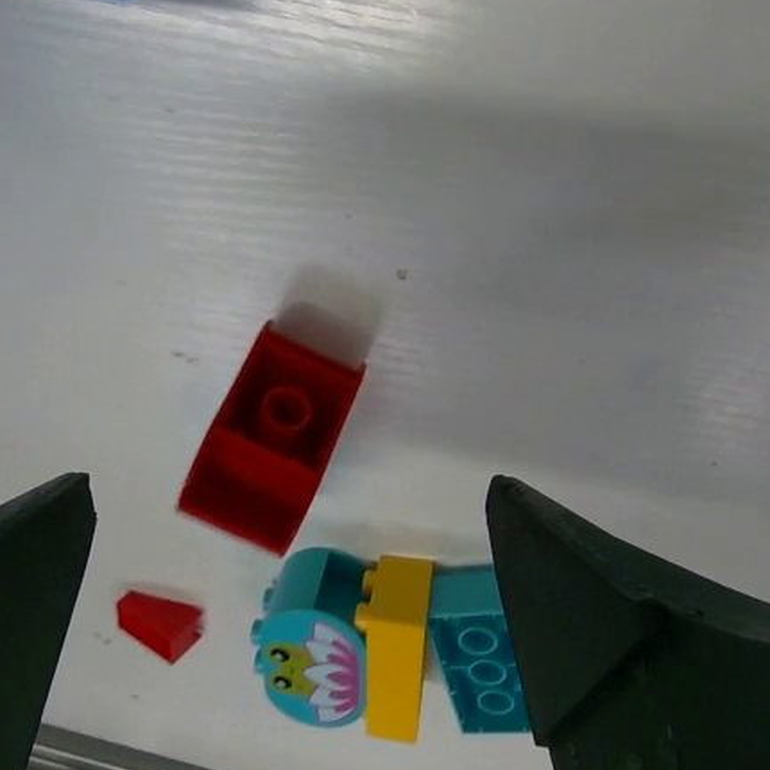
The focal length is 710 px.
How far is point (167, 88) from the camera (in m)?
0.188
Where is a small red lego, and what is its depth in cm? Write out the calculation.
Pixel: (269, 443)
Edge pixels: (229, 532), (311, 352)
Apparent size = sqrt((311 - 229)**2 + (532 - 352)**2) = 198 px
Real size ~ 5.4 cm
Distance from the camera = focal length * real size / apparent size = 710 * 5.4 / 198 = 19.4 cm
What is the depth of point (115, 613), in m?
0.307
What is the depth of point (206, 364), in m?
0.230
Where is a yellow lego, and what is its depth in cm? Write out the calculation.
Pixel: (393, 622)
Edge pixels: (367, 646), (426, 651)
Apparent size = sqrt((426 - 367)**2 + (651 - 646)**2) = 59 px
Real size ~ 2.0 cm
Distance from the camera = focal length * real size / apparent size = 710 * 2.0 / 59 = 24.1 cm
